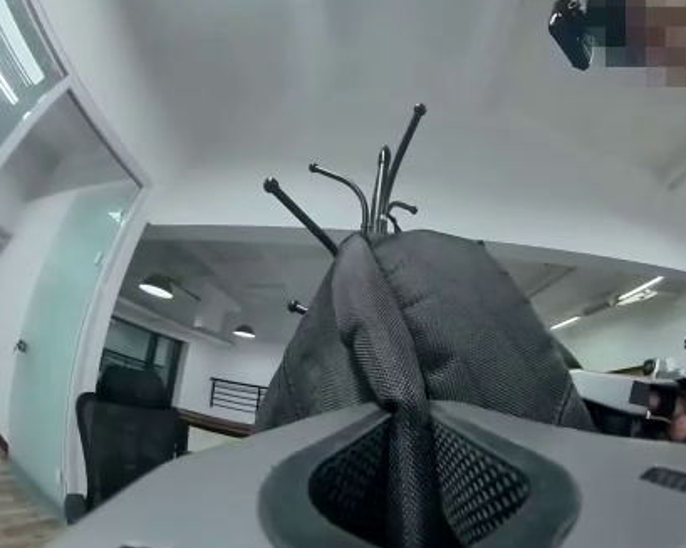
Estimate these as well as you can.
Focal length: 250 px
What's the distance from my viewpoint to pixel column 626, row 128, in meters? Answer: about 1.23 m
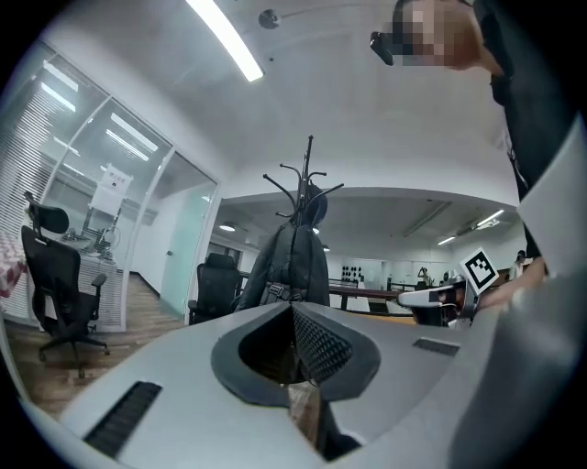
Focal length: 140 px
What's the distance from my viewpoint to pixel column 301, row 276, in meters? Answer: about 0.40 m
